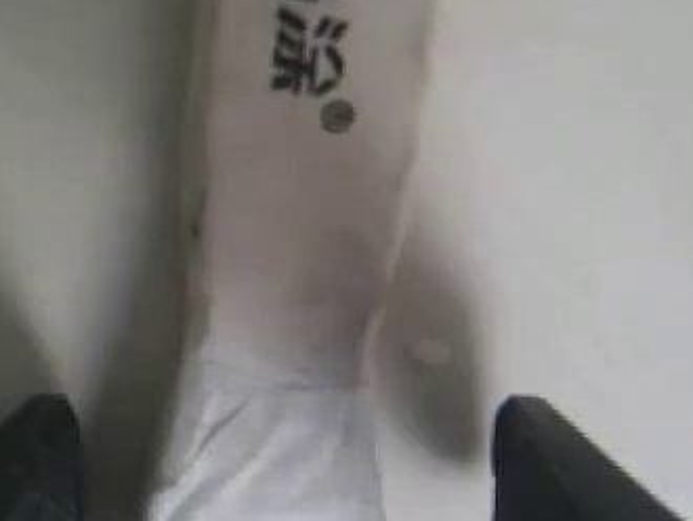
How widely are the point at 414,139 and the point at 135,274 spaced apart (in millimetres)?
37

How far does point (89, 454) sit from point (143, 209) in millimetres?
32

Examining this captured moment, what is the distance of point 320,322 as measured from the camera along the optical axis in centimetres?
12.6

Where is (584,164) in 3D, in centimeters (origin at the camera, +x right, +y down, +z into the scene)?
(2.9, -1.2, 12.8)

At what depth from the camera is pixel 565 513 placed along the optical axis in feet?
0.317

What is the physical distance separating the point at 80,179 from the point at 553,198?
57 millimetres

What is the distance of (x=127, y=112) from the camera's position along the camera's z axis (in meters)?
0.119

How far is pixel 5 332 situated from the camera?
0.408 ft

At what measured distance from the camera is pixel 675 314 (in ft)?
0.446

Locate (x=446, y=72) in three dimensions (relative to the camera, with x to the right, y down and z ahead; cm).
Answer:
(1.2, -2.2, 12.3)

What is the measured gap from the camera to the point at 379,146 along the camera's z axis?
0.120 meters

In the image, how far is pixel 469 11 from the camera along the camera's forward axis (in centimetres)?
12.1

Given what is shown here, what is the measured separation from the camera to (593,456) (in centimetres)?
10.5

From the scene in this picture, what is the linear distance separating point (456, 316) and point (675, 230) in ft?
0.096

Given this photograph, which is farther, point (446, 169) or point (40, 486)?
point (446, 169)

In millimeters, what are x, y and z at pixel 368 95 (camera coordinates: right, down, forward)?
(3, -19, 118)

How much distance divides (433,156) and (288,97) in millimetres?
21

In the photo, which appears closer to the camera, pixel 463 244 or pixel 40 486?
pixel 40 486

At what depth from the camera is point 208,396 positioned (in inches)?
4.98

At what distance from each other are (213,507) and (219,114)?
49 mm

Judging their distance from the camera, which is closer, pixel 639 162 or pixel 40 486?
pixel 40 486
